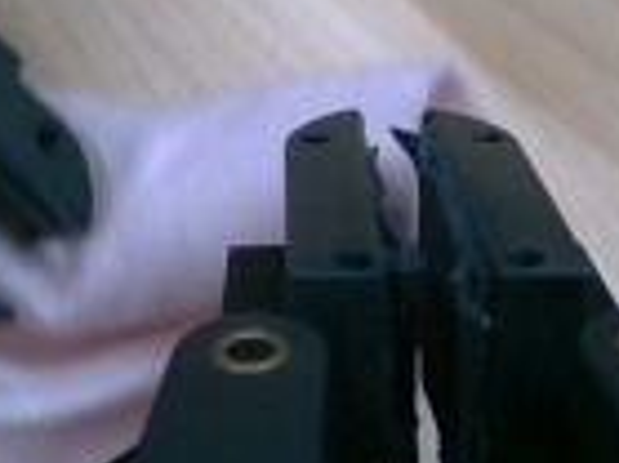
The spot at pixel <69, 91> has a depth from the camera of sixteen centimetres.
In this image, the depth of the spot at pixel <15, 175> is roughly eleven centimetres.
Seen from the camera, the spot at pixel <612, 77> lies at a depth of eighteen centimetres.
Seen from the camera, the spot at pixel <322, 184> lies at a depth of eight centimetres.
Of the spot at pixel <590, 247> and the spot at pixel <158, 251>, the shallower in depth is the spot at pixel <158, 251>.
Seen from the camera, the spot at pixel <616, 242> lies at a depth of sixteen centimetres.
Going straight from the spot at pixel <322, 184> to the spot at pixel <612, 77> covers eleven centimetres.
